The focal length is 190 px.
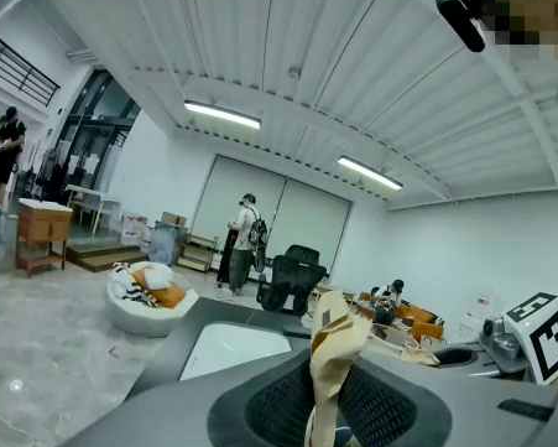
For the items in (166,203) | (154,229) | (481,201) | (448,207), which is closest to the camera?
(481,201)

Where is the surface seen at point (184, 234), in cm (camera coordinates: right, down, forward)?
(-215.3, 20.0, 426.4)

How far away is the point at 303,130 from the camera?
10.626 ft

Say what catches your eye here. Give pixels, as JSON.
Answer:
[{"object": "tan paper-wrapped toothbrush", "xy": [335, 328]}]

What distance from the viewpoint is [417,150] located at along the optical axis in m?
2.32

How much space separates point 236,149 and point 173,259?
2.88 metres

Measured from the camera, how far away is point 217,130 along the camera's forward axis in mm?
4293

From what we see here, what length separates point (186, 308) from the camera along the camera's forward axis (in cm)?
175.1

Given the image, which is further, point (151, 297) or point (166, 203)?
point (166, 203)

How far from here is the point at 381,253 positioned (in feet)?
14.27

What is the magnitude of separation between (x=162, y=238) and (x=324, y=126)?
144.27 inches

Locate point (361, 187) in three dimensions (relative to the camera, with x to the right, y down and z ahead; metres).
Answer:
(2.145, -1.020, 4.680)

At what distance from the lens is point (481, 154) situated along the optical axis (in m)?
1.58

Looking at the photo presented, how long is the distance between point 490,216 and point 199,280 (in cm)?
525.6

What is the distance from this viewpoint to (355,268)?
4.60 metres

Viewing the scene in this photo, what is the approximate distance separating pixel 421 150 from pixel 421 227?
185.2 cm

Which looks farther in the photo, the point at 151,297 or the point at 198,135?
the point at 198,135

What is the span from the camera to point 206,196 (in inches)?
184.24
